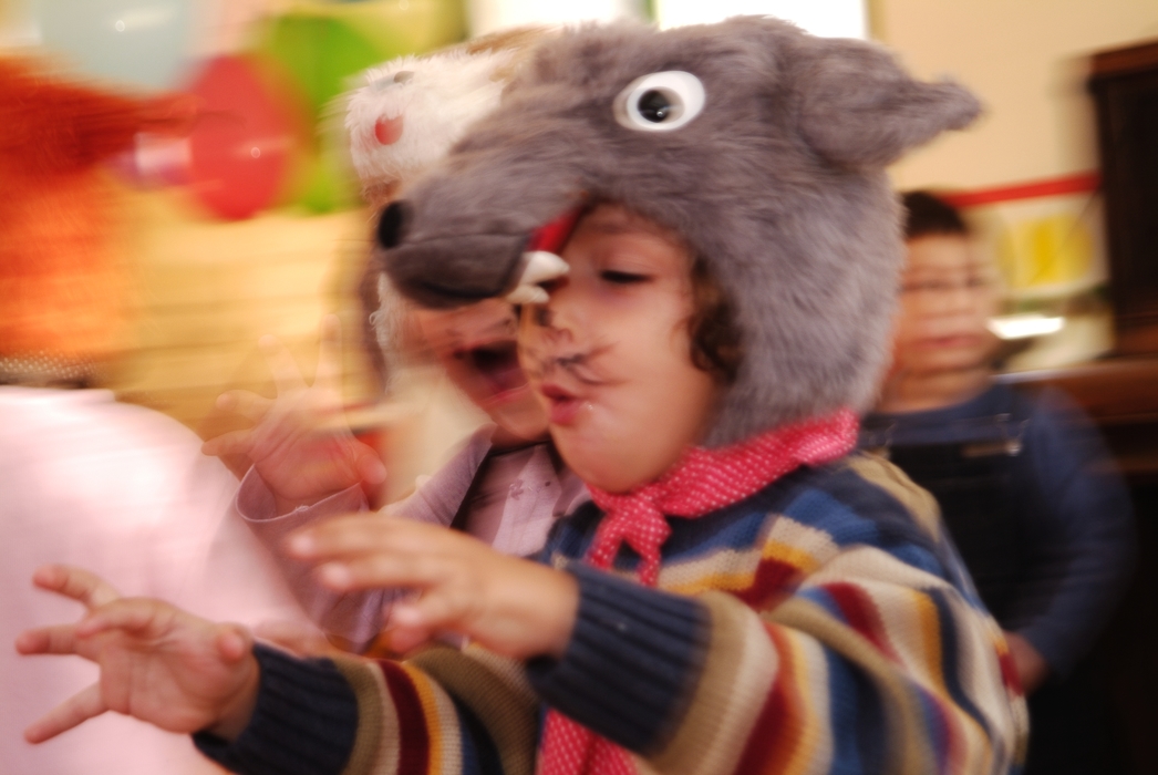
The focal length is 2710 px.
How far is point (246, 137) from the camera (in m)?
1.585
